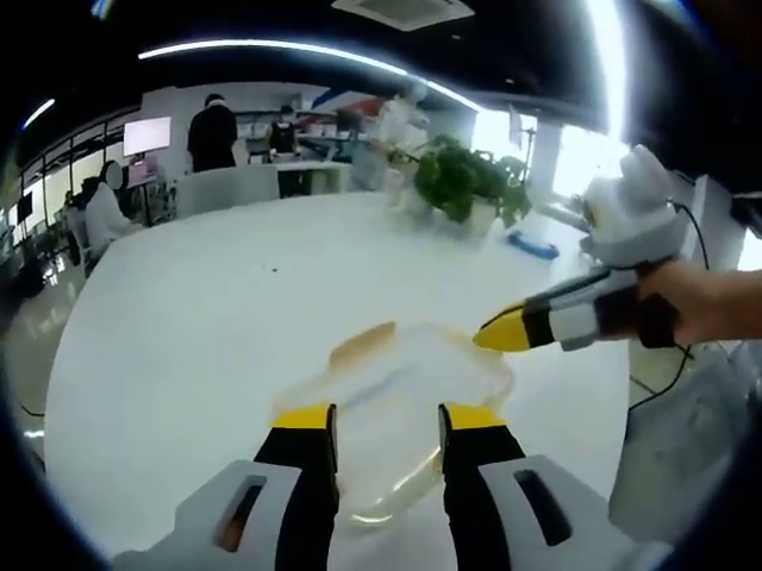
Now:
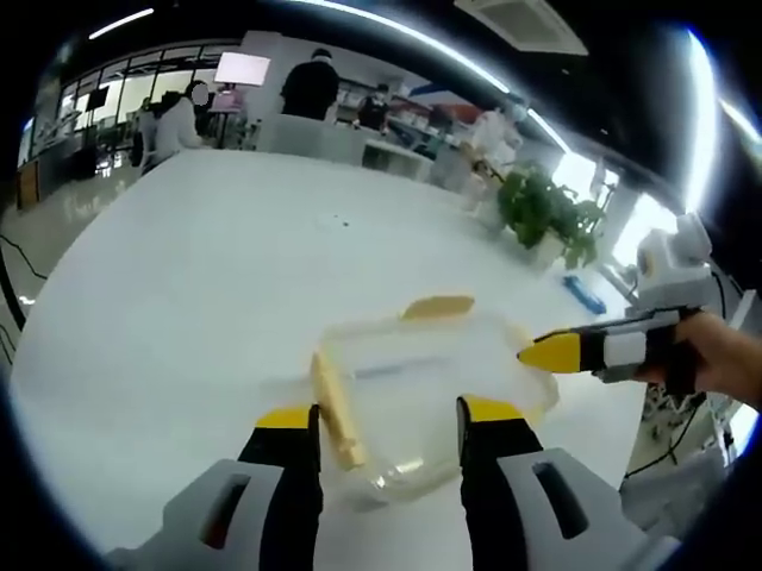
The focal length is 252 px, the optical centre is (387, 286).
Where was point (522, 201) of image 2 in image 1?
[439, 182]
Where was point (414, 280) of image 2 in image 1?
[355, 300]
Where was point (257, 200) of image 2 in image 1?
[193, 273]
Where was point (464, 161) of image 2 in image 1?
[379, 155]
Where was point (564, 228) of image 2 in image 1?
[491, 192]
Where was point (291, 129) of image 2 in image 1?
[206, 184]
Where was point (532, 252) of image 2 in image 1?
[466, 225]
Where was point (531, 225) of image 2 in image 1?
[456, 201]
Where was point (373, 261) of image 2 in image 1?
[311, 296]
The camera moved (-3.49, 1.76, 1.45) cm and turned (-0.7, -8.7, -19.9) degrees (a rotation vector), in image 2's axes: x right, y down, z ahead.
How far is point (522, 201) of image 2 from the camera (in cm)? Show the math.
Same point in image 1: (439, 182)
Lens distortion: too large to triangulate
Estimated depth ≈ 59.7 cm
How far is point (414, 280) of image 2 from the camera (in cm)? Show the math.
Same point in image 1: (355, 300)
Lens distortion: small
Corrected for the turn = (355, 300) rotated by (0.7, 8.7, 19.9) degrees = (390, 292)
Disparity in x = 390 - 414 = -24 px
Pixels from centre = 390 - 387 = 3 px
Depth = (focal length * move right - pixels from centre * move ahead) / disparity = (252 * (-3.49) - 3 * 1.45) / (-24) = (-879.48 - 4.35) / (-24) = -883.83 / (-24) = 36.8 cm
